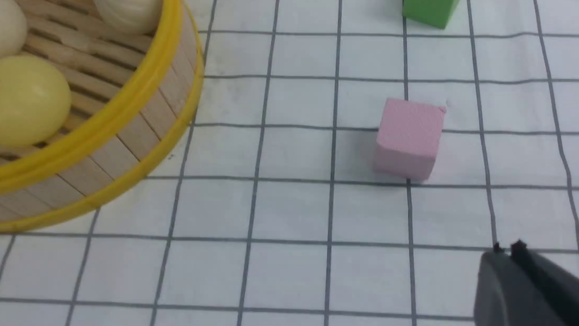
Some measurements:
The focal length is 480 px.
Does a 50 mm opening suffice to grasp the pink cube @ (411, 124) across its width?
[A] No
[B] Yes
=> B
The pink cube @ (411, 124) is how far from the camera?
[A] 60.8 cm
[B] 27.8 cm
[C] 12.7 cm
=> B
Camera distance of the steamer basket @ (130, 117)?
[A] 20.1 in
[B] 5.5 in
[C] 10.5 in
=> C
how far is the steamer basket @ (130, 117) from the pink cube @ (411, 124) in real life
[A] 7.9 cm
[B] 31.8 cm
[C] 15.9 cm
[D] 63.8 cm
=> C
